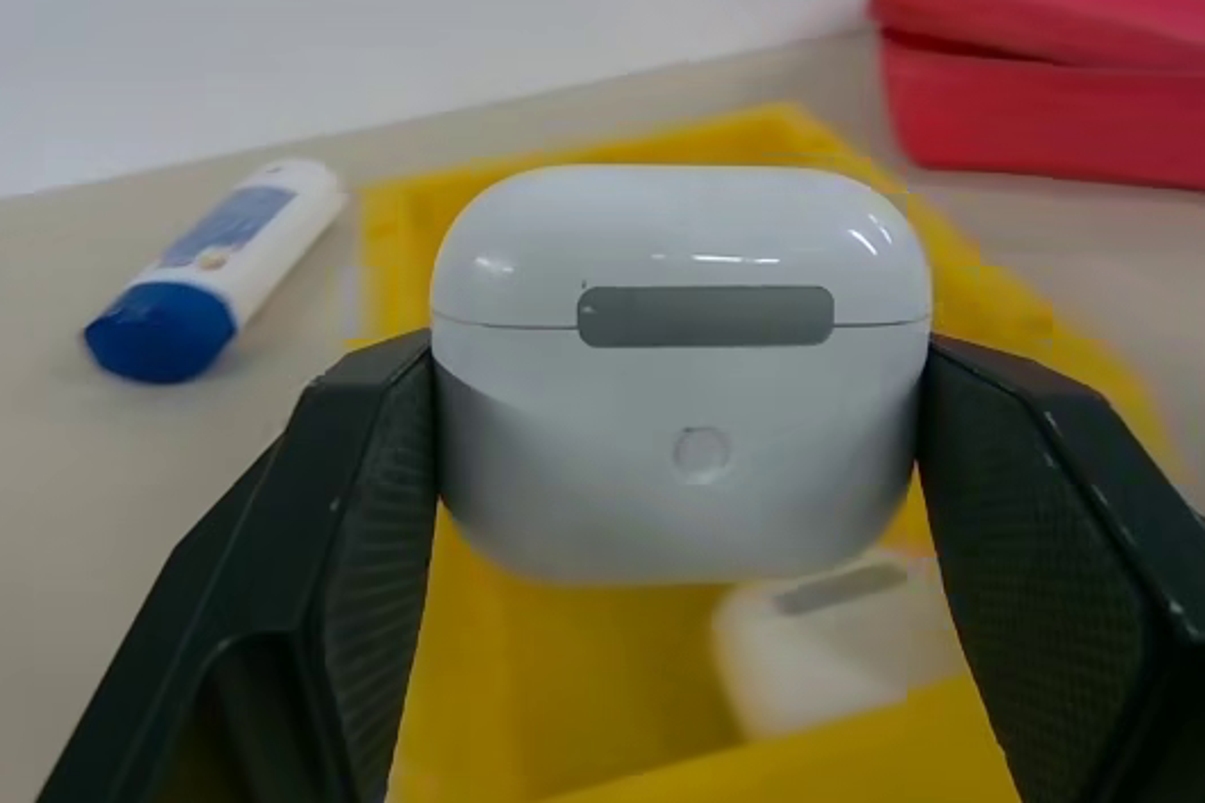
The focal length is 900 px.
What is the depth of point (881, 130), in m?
0.464
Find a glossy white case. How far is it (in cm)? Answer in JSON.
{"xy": [680, 374], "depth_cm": 8.6}
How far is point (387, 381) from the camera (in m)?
0.082
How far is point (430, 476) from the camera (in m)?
0.091
